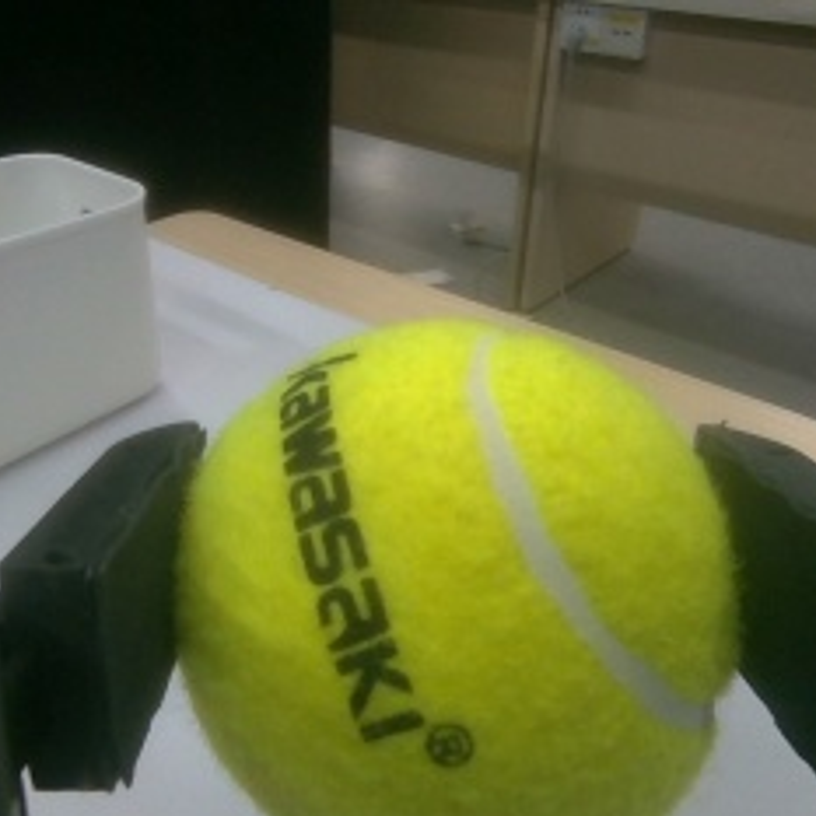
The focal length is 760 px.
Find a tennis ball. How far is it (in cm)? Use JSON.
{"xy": [457, 639], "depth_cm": 6.9}
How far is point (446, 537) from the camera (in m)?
0.070
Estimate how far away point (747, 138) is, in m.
1.454
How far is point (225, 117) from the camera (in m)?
1.415
